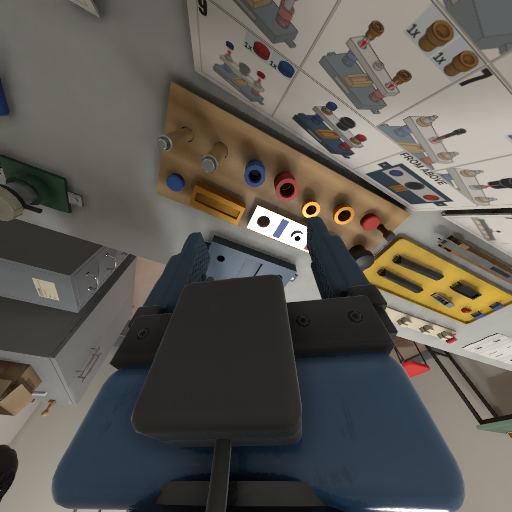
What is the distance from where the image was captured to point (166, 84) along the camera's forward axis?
249mm

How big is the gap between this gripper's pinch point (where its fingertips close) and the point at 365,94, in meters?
0.172

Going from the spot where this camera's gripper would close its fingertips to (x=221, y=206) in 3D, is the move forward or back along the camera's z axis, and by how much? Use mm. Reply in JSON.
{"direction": "forward", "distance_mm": 163}

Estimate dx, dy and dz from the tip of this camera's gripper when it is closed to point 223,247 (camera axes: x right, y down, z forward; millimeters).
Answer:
(-66, -3, 228)

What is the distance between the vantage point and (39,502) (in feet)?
4.294

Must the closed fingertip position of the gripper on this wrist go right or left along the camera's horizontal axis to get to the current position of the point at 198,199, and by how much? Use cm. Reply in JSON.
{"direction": "left", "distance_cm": 9.5}

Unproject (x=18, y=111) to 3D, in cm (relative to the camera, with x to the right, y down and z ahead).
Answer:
(-33.9, -20.6, 26.8)

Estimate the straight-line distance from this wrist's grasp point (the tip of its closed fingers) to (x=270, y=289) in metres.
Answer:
0.109

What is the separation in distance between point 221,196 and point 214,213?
0.032 m

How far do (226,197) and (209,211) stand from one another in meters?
0.038

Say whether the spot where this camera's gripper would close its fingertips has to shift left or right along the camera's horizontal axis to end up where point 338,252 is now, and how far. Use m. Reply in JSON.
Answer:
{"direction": "right", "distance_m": 0.047}

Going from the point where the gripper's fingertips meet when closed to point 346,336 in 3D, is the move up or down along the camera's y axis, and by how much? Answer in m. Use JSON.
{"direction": "down", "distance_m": 0.040}

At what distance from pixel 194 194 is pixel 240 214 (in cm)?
8.0

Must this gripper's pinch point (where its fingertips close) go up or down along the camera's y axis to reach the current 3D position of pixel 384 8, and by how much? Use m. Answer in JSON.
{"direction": "up", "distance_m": 0.140}

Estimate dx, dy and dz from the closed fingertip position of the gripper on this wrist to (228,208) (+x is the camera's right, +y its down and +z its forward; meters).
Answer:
(-0.047, -0.068, 0.165)

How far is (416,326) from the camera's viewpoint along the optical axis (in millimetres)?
594

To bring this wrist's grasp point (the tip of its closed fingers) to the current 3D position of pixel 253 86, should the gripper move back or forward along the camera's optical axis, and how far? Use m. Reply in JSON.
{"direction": "forward", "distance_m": 0.064}

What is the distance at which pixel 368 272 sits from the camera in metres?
0.455

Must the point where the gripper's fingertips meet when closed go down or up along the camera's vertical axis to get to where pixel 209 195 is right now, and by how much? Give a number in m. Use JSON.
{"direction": "up", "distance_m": 0.083}

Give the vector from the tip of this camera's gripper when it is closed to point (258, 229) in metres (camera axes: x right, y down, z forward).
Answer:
(0.005, -0.035, 0.190)
